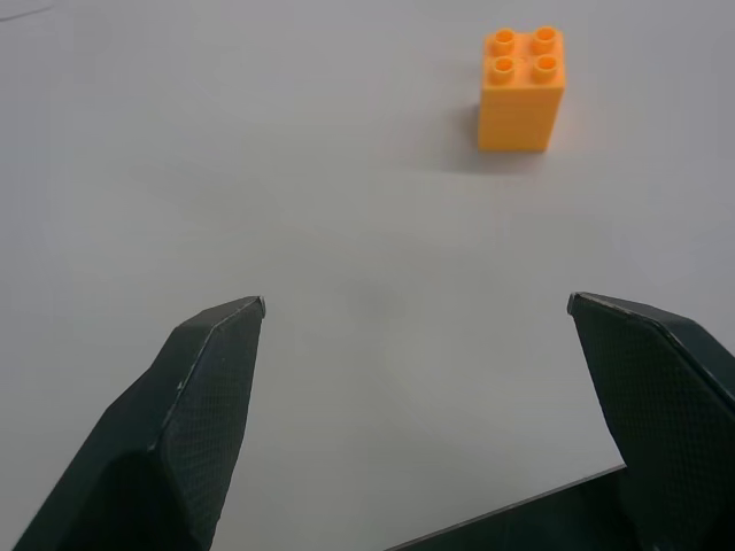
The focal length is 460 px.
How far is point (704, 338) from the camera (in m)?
0.07
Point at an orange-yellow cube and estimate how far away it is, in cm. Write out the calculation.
Location: (521, 88)
Opposite edges: (520, 151), (524, 33)
Size in pixels = sqrt((524 - 520)**2 + (151 - 33)**2) = 118 px
True size ~ 4.6 cm
Distance = focal length * true size / size in pixels = 460 * 4.6 / 118 = 17.9 cm
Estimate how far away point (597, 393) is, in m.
0.09
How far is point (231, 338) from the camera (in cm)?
7.8
